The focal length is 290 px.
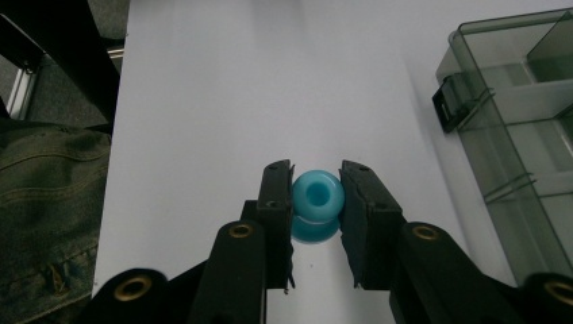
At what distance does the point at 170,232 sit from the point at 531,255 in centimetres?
19.4

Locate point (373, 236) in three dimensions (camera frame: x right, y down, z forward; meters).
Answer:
(0.020, 0.017, 0.067)

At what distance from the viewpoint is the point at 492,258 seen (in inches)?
6.31

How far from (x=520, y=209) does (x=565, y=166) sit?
6.8 centimetres

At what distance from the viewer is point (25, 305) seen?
0.22 meters

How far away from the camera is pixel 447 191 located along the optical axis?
0.18 meters

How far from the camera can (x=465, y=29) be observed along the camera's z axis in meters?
0.17

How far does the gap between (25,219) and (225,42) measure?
22.3 cm

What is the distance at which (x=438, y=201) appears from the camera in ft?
0.57

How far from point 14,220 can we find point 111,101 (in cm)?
26.5

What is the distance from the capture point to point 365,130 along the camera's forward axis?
19.9 centimetres

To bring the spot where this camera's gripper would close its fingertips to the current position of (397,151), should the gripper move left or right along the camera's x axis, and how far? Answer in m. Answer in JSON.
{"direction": "right", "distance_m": 0.064}

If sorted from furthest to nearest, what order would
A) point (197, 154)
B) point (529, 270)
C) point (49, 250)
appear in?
point (49, 250), point (197, 154), point (529, 270)

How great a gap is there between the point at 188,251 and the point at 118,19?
1433 mm

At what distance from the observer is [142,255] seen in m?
0.18

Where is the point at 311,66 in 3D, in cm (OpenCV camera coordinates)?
(1.9, -7.3, 22.4)

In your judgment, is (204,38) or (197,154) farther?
(204,38)

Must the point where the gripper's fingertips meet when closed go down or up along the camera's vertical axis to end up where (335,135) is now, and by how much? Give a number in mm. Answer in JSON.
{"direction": "up", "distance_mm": 24}

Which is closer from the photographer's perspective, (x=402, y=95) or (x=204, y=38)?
(x=402, y=95)

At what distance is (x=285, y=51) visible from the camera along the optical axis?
232 mm

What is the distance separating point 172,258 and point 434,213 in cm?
15.9

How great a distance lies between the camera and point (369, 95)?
0.21 meters

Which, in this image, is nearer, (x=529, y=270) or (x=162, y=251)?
(x=529, y=270)

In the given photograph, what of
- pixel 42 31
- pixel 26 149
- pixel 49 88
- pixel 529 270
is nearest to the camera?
pixel 529 270

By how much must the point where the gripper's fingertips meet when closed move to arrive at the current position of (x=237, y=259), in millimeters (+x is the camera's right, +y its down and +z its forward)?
(-18, 12, -57)

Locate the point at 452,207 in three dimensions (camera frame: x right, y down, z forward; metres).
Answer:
(0.098, 0.027, 0.173)

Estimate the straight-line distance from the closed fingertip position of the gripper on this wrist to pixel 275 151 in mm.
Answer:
90
